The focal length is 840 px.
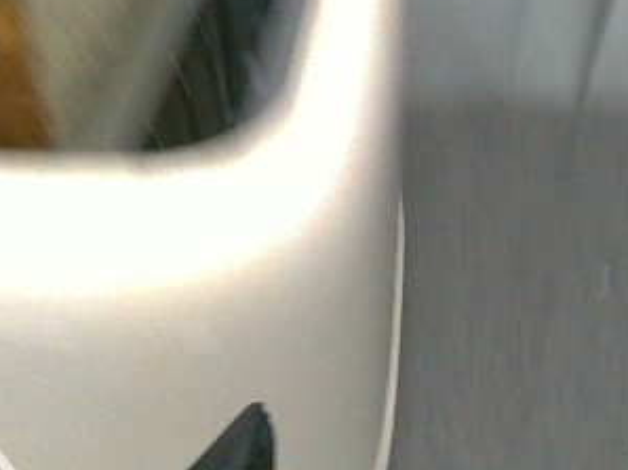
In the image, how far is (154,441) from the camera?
202mm

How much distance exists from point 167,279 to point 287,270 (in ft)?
0.086

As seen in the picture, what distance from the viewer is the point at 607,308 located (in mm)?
425

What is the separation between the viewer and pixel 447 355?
39.9 centimetres

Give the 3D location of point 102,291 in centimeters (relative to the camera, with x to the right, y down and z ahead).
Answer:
(-4.6, 1.3, 18.6)

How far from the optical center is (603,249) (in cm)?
46.1

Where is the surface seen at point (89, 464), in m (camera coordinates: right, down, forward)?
(-0.056, 0.057, 0.210)

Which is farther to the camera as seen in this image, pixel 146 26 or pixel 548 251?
pixel 548 251

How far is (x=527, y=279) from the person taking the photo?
0.442 metres

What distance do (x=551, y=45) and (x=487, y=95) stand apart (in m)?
0.043

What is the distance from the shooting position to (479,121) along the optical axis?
21.14 inches

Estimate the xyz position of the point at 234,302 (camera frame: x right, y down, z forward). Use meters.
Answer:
(-0.017, 0.015, 0.187)

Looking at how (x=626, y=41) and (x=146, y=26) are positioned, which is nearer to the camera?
(x=146, y=26)

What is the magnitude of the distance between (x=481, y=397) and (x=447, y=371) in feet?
0.067

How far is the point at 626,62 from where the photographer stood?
0.442 metres

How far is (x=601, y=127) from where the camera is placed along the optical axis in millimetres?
470

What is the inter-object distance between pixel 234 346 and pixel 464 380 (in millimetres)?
218

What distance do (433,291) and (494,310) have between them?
1.29 inches

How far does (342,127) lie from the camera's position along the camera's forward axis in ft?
0.672

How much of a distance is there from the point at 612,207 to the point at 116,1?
349 mm
